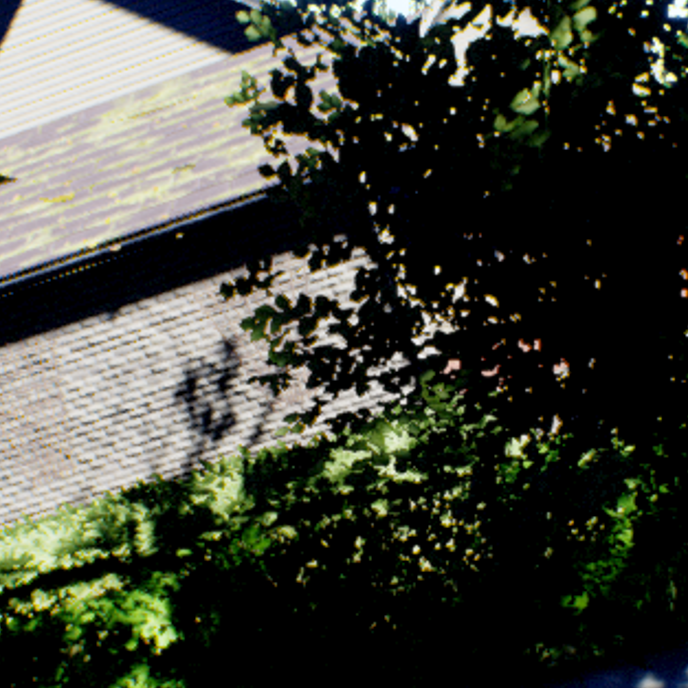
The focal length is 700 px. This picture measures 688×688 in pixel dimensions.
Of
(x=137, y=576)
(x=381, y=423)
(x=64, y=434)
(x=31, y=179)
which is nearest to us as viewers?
(x=381, y=423)

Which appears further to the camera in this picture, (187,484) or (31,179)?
(31,179)

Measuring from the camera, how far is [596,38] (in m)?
1.66

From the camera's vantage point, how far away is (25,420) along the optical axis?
967 cm

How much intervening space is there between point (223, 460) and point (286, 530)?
1.31m

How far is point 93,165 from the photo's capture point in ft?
34.2

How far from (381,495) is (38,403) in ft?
15.3

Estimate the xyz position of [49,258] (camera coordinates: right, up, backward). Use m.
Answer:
(-3.52, 0.99, -9.11)

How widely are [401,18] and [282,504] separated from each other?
22.5 ft

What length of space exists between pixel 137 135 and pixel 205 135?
1.24 meters

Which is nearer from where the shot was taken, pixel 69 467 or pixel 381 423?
pixel 381 423

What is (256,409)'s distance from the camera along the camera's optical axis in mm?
9296

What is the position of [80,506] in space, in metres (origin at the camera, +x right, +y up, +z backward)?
(-3.40, -2.17, -9.49)

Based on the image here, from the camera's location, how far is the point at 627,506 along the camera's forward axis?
15.6 feet

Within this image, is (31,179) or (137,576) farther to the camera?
(31,179)

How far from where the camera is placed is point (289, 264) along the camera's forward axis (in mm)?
8984

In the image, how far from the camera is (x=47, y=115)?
16783mm

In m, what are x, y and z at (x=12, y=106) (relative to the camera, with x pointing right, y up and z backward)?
(-7.18, 5.13, -16.85)

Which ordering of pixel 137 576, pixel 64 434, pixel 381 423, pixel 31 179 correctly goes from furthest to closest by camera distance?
pixel 31 179 > pixel 64 434 > pixel 137 576 > pixel 381 423

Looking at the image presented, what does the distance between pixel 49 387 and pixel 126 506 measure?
1898 millimetres

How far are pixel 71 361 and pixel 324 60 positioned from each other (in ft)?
17.8

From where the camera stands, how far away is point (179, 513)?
870 cm

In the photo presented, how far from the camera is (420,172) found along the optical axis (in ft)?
6.54
